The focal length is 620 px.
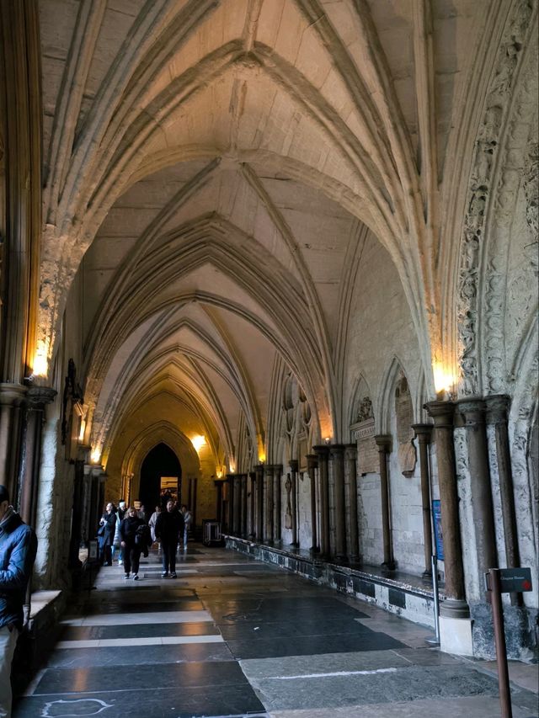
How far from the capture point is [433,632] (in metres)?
6.27

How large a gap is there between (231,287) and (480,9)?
8.07 m

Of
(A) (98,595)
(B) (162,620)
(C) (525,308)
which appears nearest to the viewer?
(C) (525,308)

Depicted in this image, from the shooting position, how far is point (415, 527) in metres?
8.70

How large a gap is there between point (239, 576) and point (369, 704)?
24.5 ft

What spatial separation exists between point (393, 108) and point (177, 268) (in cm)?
602

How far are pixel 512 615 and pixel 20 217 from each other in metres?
5.67

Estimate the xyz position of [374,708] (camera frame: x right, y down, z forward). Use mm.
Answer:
(664, 2214, 3932)

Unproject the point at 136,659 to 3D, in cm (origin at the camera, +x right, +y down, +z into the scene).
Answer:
(-109, 247, 510)

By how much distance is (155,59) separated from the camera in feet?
21.3

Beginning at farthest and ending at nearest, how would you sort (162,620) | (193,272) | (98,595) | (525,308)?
(193,272), (98,595), (162,620), (525,308)

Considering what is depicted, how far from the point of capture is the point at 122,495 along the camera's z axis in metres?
24.5

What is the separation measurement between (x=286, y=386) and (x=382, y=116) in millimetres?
10096

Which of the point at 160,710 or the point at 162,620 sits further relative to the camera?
the point at 162,620

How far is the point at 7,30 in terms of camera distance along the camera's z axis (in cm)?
510

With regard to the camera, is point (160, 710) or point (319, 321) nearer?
point (160, 710)

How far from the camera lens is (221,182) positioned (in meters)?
10.3

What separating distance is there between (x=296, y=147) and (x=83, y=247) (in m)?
3.35

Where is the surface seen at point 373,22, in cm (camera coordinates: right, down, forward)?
(107, -345, 636)

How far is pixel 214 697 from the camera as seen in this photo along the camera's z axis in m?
4.11

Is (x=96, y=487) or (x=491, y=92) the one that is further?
(x=96, y=487)

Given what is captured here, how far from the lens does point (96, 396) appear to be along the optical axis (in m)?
12.5

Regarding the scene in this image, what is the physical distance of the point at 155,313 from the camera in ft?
45.2
